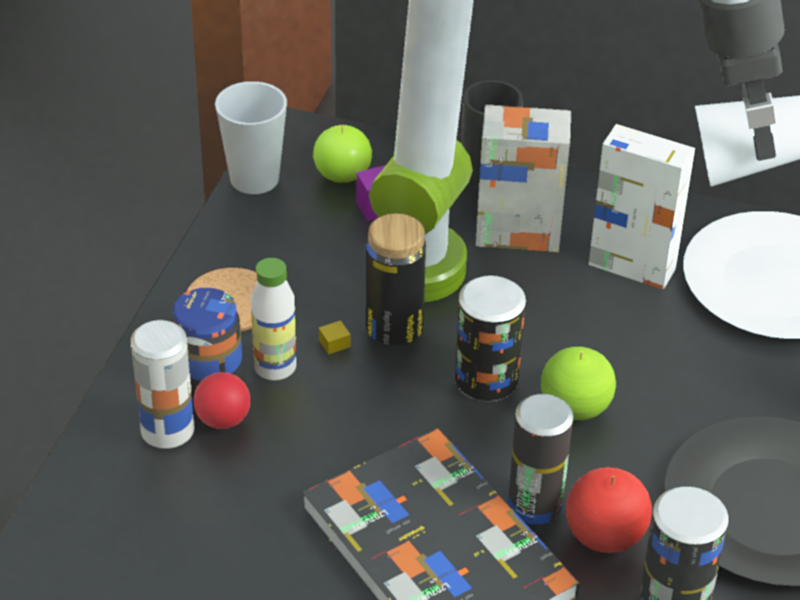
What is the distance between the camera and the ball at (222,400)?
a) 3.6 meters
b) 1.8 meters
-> b) 1.8 meters
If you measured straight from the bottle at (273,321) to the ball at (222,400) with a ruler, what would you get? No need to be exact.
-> 0.1 meters
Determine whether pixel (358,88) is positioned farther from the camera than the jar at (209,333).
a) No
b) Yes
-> b) Yes
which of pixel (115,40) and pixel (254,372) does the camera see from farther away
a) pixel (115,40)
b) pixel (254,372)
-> a) pixel (115,40)
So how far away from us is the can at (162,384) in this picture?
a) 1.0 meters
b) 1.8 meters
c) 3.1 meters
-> b) 1.8 meters
